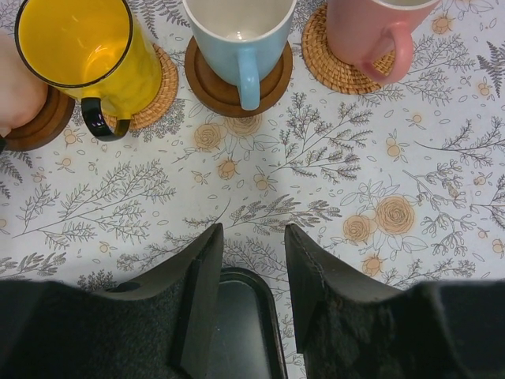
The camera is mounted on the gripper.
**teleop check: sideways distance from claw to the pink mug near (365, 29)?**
Right: 8.7 cm.

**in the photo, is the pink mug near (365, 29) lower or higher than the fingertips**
Higher.

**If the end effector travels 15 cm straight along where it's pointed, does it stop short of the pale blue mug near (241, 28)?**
Yes.

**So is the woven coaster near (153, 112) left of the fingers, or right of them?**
Left.

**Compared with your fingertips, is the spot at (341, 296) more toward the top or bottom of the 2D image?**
Bottom.

